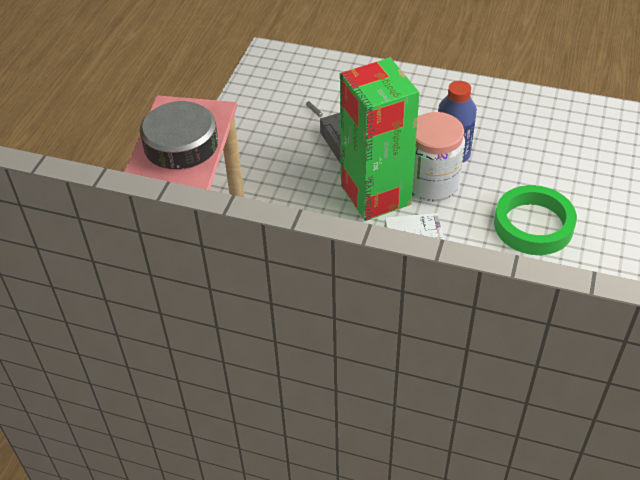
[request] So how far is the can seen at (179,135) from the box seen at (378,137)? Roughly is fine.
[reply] Best guess: 10 inches.
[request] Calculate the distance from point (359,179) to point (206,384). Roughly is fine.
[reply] Looks like 18 inches.
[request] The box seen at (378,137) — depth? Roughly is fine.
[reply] Roughly 43 inches from the viewpoint.
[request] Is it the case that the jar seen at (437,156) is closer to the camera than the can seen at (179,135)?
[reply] no
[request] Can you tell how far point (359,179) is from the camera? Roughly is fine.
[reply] Approximately 45 inches.
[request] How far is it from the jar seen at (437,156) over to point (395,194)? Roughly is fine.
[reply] Looks like 3 inches.
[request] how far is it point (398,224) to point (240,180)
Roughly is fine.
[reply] 8 inches or so.
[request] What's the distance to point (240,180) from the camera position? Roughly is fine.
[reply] Somewhere near 46 inches.
